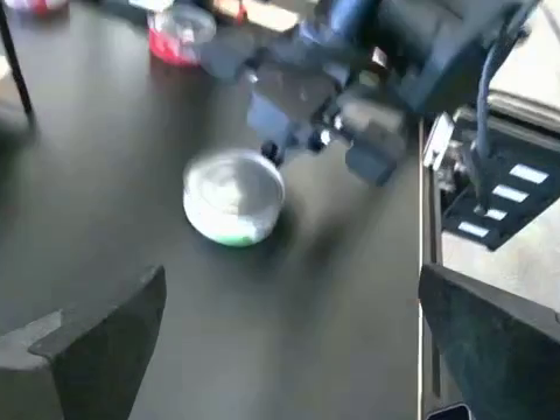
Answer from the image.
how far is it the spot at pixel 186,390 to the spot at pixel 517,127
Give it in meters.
0.532
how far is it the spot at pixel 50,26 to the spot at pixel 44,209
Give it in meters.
0.296
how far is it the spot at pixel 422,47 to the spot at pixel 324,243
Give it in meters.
0.177
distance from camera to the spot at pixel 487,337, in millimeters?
81
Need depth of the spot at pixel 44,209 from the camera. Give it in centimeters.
29.0
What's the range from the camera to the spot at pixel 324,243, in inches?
13.3
